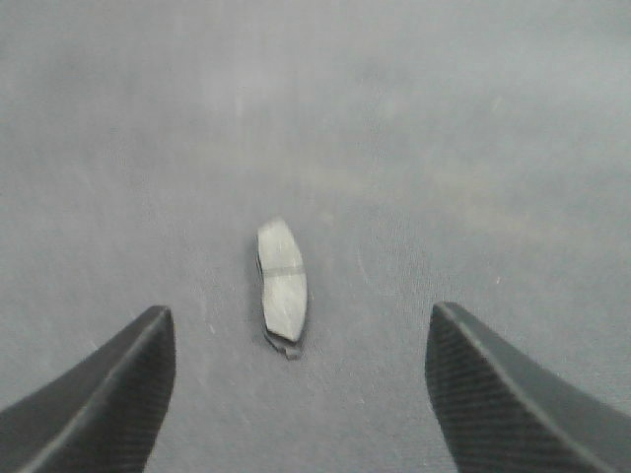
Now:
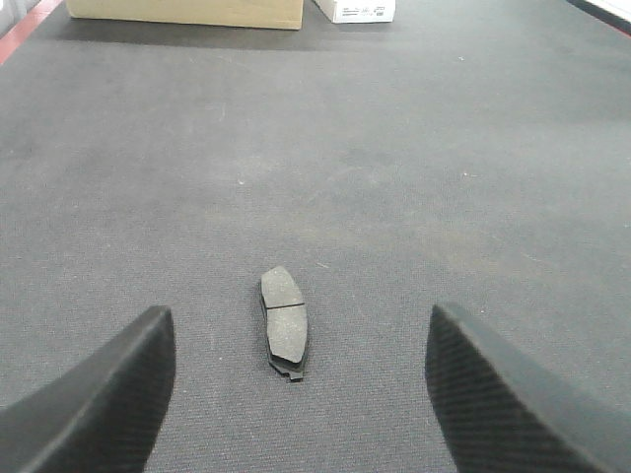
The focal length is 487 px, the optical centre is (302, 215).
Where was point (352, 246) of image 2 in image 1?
[361, 195]
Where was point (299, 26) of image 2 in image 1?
out of view
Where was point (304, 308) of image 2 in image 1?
[304, 276]
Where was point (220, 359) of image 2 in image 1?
[212, 329]
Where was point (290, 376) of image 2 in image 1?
[286, 353]
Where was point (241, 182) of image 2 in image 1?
[238, 103]
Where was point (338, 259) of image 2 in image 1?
[345, 211]
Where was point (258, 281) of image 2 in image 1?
[255, 237]
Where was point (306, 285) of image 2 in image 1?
[307, 241]
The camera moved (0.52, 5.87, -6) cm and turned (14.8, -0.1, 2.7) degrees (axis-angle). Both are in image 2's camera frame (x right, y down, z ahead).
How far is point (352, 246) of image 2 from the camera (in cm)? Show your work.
In image 1: (361, 195)
Lens distortion: small
With the camera's turn undone = (361, 195) rotated by (-14.8, 0.1, -2.7) degrees = (365, 320)
Shift in y = 320 − 246 = 74 px
Pixels from centre = 320 − 215 = 105 px
Depth = (focal length × move down − pixels from centre × move ahead) / shift = (487 × 5.87 − 105 × (-6)) / 74 = (2858.69 − (-630)) / 74 = 3488.69 / 74 = 47.1 cm
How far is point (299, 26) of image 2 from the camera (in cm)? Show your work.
In image 1: out of view, so can't triangulate
Depth by eye ≈ 97.0 cm
